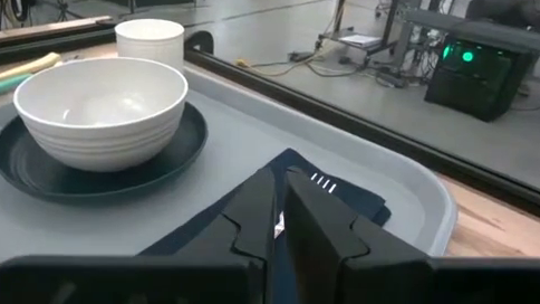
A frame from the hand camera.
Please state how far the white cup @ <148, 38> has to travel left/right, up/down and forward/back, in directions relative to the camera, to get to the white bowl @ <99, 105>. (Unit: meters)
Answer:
Left by 0.038 metres, down by 0.083 metres, back by 0.054 metres
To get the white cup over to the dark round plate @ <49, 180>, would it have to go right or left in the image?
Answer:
Left
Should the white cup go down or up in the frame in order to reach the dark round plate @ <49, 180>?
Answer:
Down
